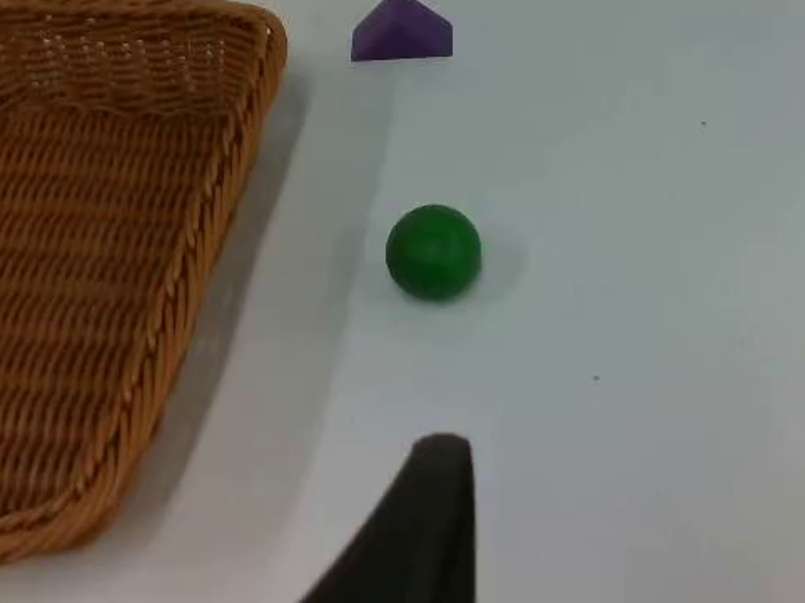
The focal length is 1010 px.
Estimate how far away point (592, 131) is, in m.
0.54
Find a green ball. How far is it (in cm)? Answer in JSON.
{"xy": [431, 254], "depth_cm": 44.7}
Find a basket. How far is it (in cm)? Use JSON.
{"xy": [86, 219], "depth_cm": 50.7}
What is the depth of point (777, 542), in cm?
38.9
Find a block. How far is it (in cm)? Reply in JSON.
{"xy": [399, 27], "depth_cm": 57.3}
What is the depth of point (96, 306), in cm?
47.0
